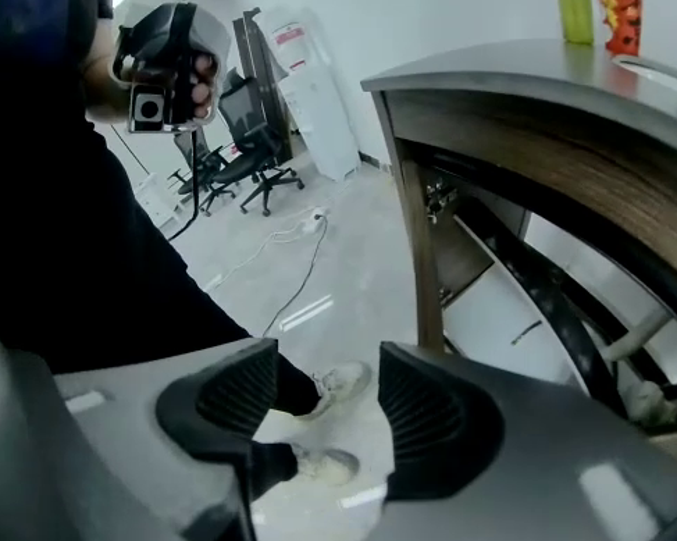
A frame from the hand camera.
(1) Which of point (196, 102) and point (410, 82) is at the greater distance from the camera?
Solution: Point (196, 102)
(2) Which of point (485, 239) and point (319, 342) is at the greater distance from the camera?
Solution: Point (319, 342)
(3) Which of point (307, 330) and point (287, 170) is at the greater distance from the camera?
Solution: Point (287, 170)
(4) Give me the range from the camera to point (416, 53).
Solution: 487 mm
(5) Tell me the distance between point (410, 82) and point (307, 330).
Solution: 931 mm
